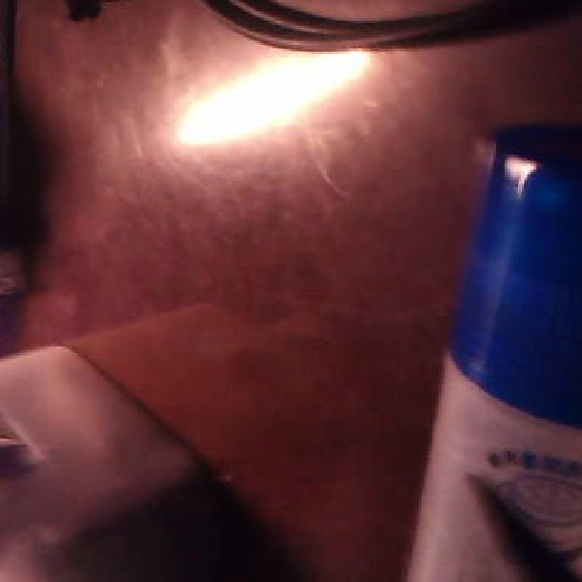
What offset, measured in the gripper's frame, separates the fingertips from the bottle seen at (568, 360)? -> 5.6 cm right, 0.6 cm up and 1.9 cm forward in the hand's frame.
